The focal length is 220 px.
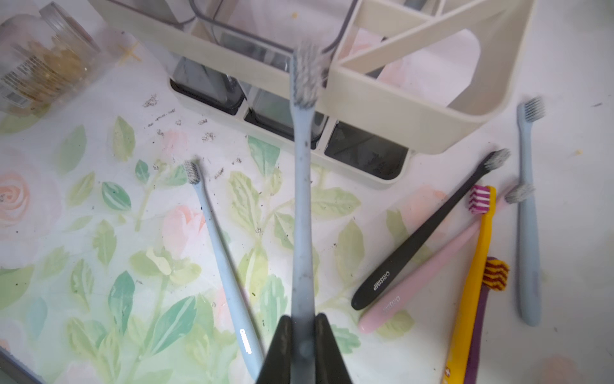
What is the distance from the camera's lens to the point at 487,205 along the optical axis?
0.588ft

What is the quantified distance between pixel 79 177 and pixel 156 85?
110mm

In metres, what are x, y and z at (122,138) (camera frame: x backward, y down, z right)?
(-0.211, -0.057, -0.176)

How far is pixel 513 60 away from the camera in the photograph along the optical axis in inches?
3.54

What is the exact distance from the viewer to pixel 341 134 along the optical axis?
190 mm

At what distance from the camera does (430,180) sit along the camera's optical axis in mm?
198

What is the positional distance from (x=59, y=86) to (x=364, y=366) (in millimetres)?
371

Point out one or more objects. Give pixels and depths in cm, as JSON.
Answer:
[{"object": "pale blue toothbrush", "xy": [301, 199], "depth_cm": 8.6}]

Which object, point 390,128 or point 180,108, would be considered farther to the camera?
point 180,108

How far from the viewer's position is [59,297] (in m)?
0.19

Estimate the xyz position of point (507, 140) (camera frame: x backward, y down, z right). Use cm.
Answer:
(-20.2, -5.3, 19.5)

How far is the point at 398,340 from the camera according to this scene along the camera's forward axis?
179 mm

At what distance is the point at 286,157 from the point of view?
8.01 inches

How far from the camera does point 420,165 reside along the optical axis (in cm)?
20.0

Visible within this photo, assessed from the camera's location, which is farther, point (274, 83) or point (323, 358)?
point (274, 83)

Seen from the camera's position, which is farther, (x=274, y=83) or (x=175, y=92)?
(x=175, y=92)

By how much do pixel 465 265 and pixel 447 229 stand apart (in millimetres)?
31

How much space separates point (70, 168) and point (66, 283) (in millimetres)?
101
